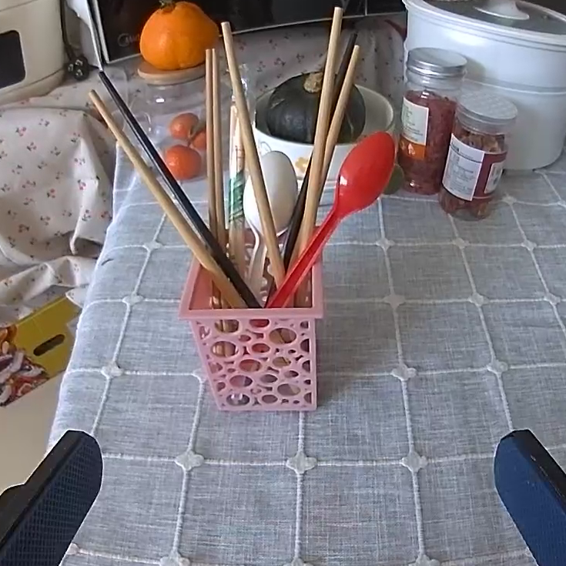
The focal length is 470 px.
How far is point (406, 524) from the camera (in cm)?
25.7
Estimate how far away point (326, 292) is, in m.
0.395
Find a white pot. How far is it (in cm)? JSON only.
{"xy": [527, 52], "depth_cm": 39.4}
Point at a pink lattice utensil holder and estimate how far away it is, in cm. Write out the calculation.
Position in the image: (257, 355)
Edge pixels: (194, 336), (316, 336)
Apparent size = 316 - 194 = 122 px
Physical size: about 6.9 cm
Depth = focal length * physical size / apparent size = 470 * 6.9 / 122 = 26.6 cm
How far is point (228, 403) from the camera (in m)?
0.313
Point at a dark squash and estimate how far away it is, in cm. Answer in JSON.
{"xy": [291, 112], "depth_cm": 43.0}
